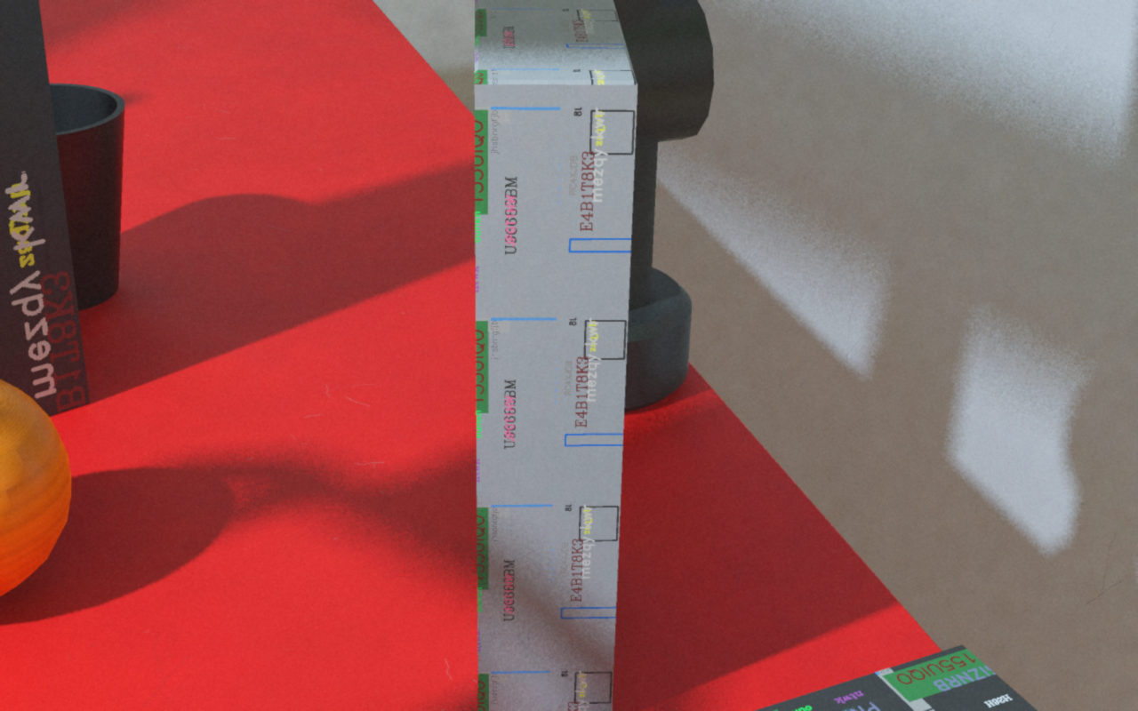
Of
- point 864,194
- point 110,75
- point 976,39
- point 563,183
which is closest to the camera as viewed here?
point 563,183

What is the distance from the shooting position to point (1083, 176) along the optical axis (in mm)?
969

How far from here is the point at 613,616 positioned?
43.0 centimetres

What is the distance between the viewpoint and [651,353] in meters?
0.59

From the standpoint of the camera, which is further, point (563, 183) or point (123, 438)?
point (123, 438)

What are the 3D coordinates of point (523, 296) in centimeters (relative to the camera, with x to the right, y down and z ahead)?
(-1.1, -1.4, 38.7)

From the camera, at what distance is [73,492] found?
21.46 inches

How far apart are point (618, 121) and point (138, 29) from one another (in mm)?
749

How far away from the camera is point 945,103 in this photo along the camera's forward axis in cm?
110.4

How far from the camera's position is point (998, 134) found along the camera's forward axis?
1.05 meters

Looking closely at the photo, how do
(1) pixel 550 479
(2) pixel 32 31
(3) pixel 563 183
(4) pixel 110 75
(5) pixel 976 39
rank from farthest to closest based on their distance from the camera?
(5) pixel 976 39, (4) pixel 110 75, (2) pixel 32 31, (1) pixel 550 479, (3) pixel 563 183

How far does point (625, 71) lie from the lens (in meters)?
0.37

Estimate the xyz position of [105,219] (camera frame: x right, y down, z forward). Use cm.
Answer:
(-18.8, -5.5, 66.0)

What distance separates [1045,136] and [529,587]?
2.228 feet

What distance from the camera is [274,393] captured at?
61.0 centimetres

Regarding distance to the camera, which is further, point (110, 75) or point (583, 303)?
point (110, 75)

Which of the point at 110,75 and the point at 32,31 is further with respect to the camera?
the point at 110,75

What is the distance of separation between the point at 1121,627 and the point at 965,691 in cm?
64.2

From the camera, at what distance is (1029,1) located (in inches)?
39.31

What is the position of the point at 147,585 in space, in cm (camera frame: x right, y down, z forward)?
(-12.9, 7.0, 49.9)

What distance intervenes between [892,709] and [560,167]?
152 mm

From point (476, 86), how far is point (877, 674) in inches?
6.87

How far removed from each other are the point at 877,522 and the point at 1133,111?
0.45m
